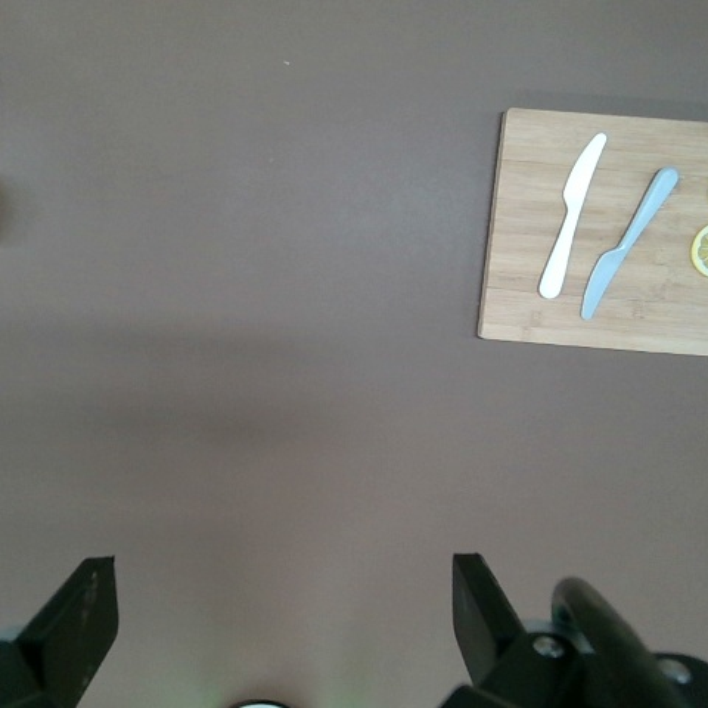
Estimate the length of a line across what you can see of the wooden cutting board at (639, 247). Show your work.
True span ≈ 24.0 cm
Opposite edges: (632, 348), (650, 119)
Span in pixels = sqrt((650 - 632)^2 + (348 - 119)^2) = 230 px
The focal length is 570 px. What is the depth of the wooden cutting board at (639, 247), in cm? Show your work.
Distance = focal length * true span / span in pixels = 570 * 24.0 / 230 = 59.5 cm
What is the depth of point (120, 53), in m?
0.590
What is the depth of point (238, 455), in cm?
65.8
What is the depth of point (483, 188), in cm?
60.6
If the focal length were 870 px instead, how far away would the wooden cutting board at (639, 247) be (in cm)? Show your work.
Distance = focal length * true span / span in pixels = 870 * 24.0 / 230 = 90.8 cm
